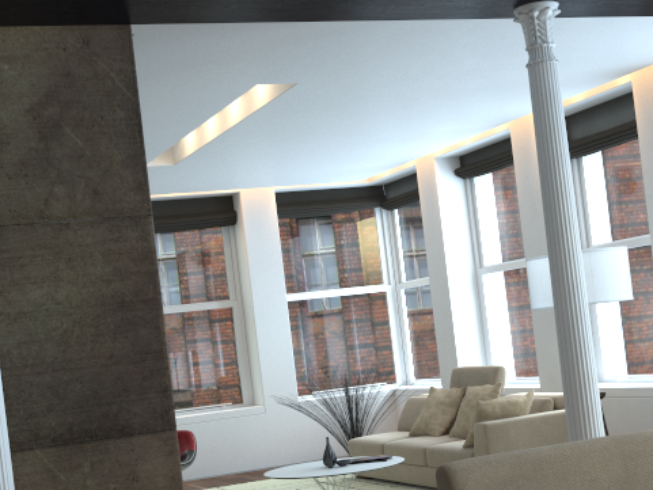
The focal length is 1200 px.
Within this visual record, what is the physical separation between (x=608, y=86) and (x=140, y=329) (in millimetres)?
5301

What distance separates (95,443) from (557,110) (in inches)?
111

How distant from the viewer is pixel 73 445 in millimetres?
5344

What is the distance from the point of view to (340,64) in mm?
7489

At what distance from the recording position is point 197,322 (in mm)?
13007

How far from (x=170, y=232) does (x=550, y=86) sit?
7455mm

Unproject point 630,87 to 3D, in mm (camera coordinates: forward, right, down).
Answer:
(9554, 2354, -1214)

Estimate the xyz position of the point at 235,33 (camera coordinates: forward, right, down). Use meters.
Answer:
(6.44, -0.48, -1.12)

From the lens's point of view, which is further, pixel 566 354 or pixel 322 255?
pixel 322 255

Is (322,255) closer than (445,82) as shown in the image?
No

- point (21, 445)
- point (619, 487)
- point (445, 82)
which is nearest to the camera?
point (619, 487)

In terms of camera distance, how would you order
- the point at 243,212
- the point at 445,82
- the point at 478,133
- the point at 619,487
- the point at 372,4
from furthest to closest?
the point at 243,212
the point at 478,133
the point at 445,82
the point at 372,4
the point at 619,487

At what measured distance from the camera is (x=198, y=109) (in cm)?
832

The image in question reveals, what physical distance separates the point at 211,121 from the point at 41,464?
15.6 feet

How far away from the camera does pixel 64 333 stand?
5388mm

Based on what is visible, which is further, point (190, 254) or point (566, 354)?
point (190, 254)

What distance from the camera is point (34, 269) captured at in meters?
5.37

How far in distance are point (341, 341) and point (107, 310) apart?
8274 mm

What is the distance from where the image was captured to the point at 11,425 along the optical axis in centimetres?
525

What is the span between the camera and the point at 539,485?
3543 millimetres

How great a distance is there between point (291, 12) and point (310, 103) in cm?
282

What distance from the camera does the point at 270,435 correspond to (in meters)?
12.8

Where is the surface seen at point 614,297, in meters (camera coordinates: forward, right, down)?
(8.21, 1.94, 0.36)
